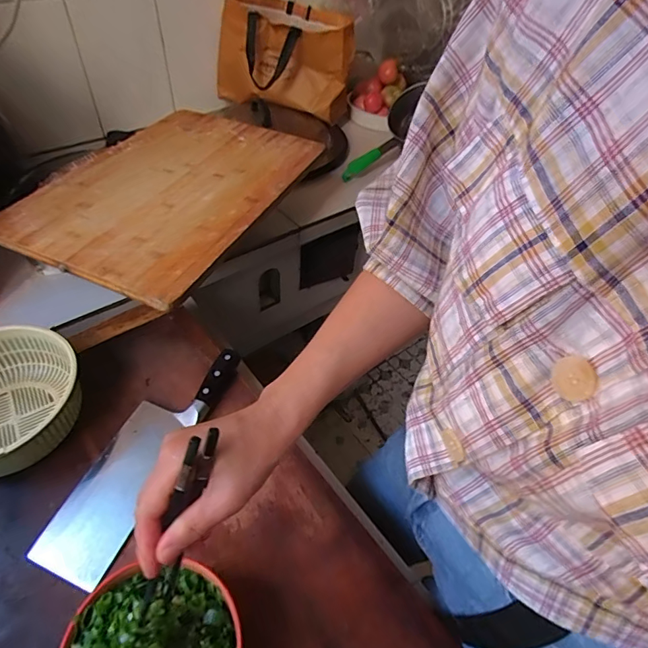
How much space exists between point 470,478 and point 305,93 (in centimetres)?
114.2

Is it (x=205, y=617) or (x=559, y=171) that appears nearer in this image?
(x=559, y=171)

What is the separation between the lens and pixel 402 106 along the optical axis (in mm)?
1152

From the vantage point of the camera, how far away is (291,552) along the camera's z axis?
0.482m

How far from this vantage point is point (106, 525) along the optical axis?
479mm

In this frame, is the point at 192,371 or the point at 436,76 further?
the point at 192,371

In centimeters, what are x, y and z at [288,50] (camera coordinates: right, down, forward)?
(-8.6, -64.8, 104.4)

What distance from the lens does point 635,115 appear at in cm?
16.3

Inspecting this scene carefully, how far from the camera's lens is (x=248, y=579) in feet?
1.507

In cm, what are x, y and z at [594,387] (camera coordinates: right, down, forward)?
(11.4, 2.7, 19.3)

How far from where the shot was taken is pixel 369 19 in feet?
4.549

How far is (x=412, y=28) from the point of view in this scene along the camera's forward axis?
1354 mm

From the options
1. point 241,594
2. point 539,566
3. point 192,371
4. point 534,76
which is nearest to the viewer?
point 534,76

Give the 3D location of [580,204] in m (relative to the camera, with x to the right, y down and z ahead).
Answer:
(0.100, -0.047, 0.178)

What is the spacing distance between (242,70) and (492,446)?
4.288 feet

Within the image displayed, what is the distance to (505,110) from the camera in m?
0.225

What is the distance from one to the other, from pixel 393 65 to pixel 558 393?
4.363 ft

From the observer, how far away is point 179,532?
0.289 metres

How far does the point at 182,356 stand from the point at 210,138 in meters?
0.467

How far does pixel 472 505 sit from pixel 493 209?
193 mm

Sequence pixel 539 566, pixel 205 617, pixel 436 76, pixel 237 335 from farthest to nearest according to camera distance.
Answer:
pixel 237 335 → pixel 205 617 → pixel 436 76 → pixel 539 566

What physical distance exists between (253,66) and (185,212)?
0.640 m

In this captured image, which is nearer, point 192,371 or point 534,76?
point 534,76
